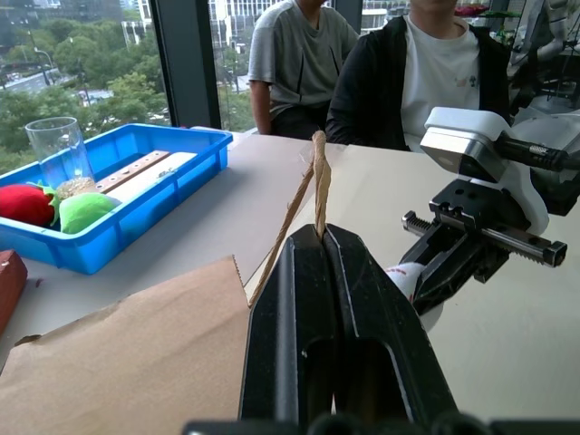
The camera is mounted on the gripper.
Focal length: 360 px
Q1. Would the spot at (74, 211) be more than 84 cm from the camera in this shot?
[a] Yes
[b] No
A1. [b] No

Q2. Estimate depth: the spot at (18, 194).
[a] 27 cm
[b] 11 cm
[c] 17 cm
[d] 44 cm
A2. [d] 44 cm

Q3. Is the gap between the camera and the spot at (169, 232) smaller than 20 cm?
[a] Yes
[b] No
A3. [b] No

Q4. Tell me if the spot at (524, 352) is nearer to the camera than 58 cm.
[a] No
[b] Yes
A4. [b] Yes

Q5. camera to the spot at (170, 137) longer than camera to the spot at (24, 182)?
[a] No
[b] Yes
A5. [b] Yes

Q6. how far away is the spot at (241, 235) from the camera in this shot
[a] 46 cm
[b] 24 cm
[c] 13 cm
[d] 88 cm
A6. [a] 46 cm

